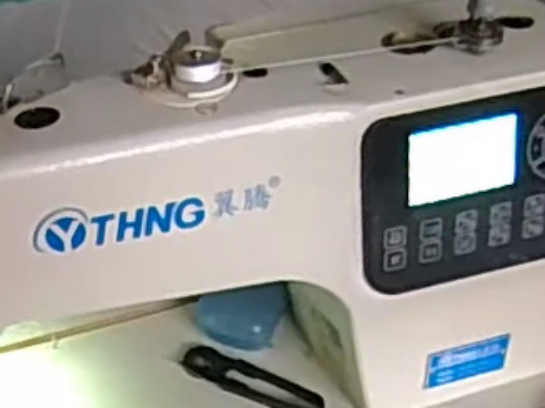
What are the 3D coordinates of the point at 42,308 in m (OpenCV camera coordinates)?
(-0.113, 0.052, 0.467)

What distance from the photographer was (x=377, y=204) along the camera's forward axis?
0.49 m

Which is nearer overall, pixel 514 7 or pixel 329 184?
pixel 329 184

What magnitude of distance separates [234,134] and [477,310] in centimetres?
20.7

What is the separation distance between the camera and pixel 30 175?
424mm

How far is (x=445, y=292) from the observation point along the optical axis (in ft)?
1.80

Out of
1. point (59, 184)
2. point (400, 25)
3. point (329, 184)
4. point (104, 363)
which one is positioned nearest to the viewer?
point (59, 184)

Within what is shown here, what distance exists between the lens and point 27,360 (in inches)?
25.11

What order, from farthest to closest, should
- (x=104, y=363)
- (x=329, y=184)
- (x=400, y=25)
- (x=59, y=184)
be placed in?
(x=104, y=363) → (x=400, y=25) → (x=329, y=184) → (x=59, y=184)

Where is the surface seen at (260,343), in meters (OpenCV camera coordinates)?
(-0.008, 0.092, 0.636)

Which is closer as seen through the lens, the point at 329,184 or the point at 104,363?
the point at 329,184

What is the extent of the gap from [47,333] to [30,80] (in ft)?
0.82

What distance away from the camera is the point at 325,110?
0.47 m

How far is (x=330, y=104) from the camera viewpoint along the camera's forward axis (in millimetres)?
467

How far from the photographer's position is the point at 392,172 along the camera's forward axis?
0.49 meters

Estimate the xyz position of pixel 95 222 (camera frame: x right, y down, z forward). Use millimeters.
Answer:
(-84, 9, 446)

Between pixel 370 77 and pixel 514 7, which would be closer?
pixel 370 77

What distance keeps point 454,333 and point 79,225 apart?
0.25 m

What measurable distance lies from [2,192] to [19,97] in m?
0.06

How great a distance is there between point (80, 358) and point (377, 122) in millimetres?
288

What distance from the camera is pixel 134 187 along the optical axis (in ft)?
1.46

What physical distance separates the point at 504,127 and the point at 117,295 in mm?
215

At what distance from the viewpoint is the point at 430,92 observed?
474mm
